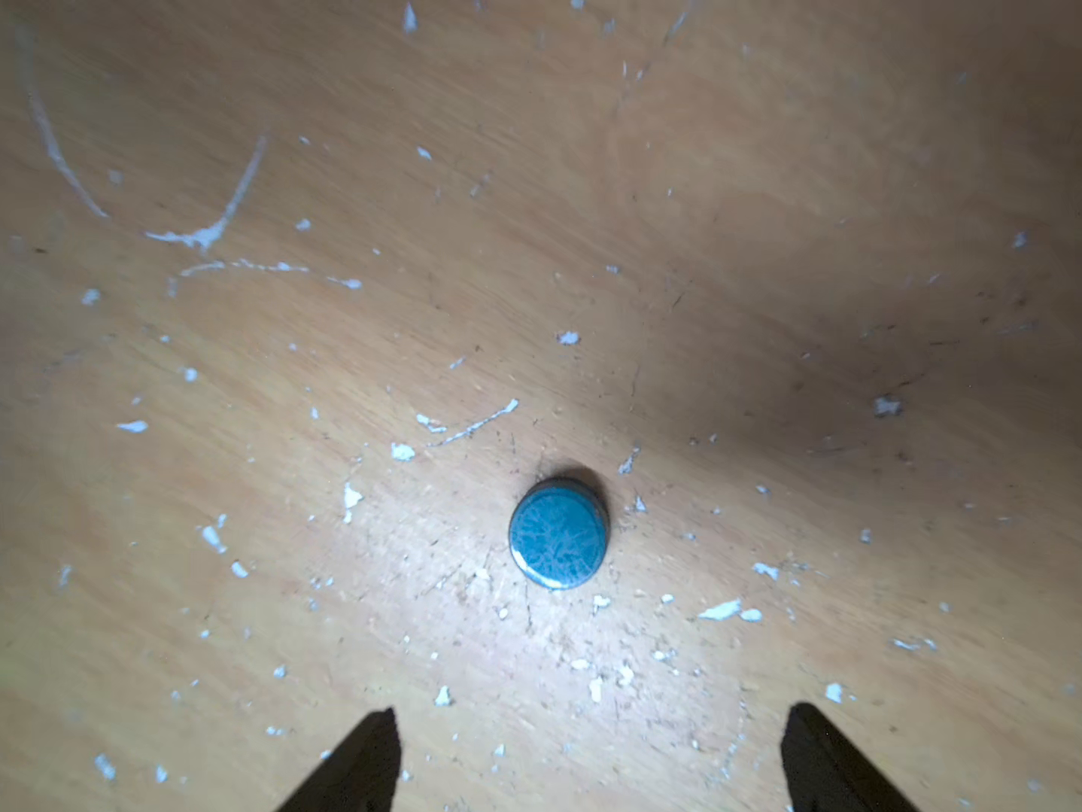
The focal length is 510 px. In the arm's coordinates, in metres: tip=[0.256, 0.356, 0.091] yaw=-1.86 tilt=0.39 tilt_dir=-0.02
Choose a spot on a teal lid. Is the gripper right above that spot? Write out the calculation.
Teal lid: pixel (558, 535)
Going straight down, the gripper lands at: (605, 582)
Offset right in the picture: about -0.015 m
Offset up in the picture: about 0.019 m
Picture right, in the arm's axes = (cos(yaw), sin(yaw)) = (cos(-1.86), sin(-1.86)) = (-0.285, -0.958)
Picture up, in the arm's axes = (-sin(yaw), cos(yaw)) = (0.958, -0.285)
Move = offset right * picture right + offset up * picture up = -0.015 * (-0.285, -0.958) + 0.019 * (0.958, -0.285) = (0.022, 0.009) m
Target = tip + move = (0.256, 0.356) + (0.022, 0.009) = (0.278, 0.365) m
Distance to move = sqrt(0.022^2 + 0.009^2) = 0.024 m
Lined up (within 0.02 m)? 0.024 >= 0.02, so no
